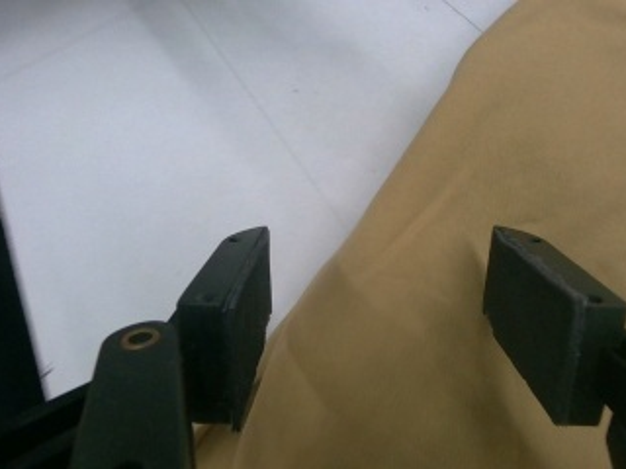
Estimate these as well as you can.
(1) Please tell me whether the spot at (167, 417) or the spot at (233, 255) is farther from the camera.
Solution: The spot at (233, 255).
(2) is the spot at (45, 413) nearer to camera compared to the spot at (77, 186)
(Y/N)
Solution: Y.
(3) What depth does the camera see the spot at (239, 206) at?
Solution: 15.8cm.
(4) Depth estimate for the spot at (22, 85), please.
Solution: 20.7cm.
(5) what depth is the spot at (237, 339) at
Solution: 7.3cm.
